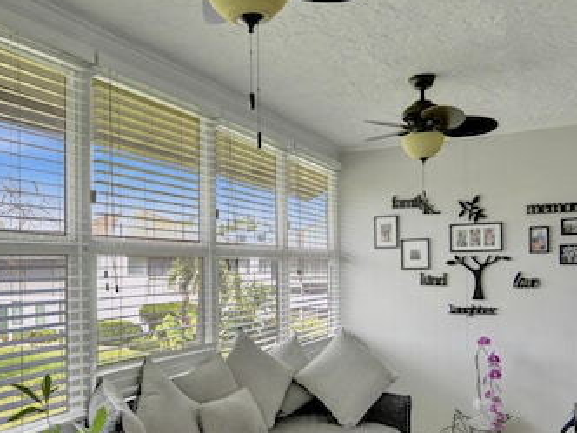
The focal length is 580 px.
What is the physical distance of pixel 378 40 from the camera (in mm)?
3016

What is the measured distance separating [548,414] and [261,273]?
8.58 feet

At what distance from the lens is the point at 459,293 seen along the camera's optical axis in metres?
5.21

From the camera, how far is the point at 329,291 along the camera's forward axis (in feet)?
17.8

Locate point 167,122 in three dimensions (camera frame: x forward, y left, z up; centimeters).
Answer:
(323, 68, 52)

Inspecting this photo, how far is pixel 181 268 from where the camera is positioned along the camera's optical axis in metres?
3.31

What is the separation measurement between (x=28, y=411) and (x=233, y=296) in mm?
2366

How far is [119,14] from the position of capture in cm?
257

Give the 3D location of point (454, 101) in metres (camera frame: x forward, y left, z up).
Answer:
(4.17, -1.08, 0.75)

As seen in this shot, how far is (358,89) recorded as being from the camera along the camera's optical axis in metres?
3.82

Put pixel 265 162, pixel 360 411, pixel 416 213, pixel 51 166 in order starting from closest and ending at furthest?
1. pixel 51 166
2. pixel 360 411
3. pixel 265 162
4. pixel 416 213

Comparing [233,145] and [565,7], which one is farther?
[233,145]

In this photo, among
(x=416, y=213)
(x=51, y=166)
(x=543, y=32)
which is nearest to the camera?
(x=51, y=166)

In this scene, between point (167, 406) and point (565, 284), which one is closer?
point (167, 406)

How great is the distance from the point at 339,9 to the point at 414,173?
9.82 feet

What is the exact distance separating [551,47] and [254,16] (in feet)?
7.80

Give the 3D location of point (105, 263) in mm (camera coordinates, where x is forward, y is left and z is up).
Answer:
(2687, 883, -226)

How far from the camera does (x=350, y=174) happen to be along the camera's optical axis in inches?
223

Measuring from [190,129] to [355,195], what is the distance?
98.9 inches

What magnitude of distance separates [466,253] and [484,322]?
0.60m

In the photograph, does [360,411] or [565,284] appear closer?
[360,411]

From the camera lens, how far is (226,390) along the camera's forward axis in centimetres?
314

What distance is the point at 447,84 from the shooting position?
378 cm
